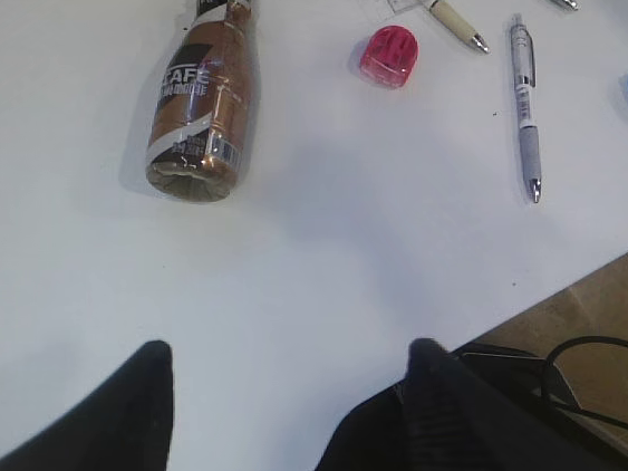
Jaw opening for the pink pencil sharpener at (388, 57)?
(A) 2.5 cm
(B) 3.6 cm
(B)
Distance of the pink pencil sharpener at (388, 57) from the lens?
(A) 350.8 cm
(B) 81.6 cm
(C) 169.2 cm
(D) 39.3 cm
(D)
